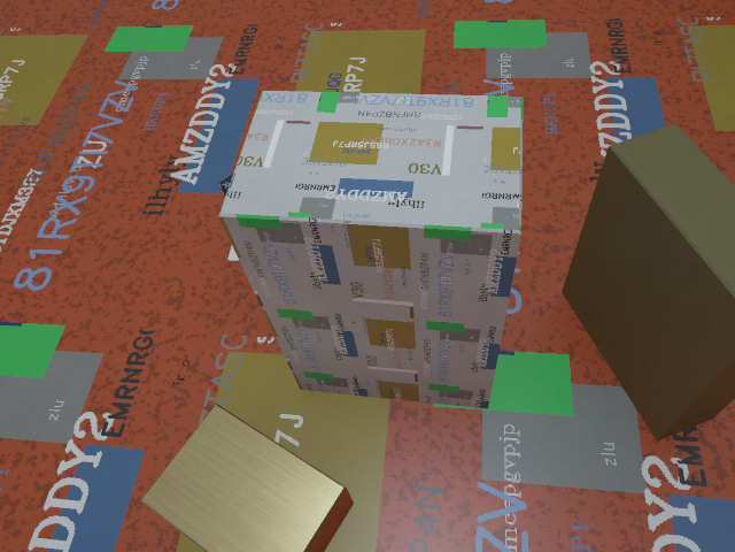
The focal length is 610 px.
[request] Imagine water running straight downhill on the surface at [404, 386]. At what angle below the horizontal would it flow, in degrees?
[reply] 90
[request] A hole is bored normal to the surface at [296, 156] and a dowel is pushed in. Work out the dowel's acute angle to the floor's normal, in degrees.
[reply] 0
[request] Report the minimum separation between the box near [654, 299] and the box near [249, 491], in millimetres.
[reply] 143
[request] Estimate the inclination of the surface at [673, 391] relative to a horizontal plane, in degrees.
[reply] 90
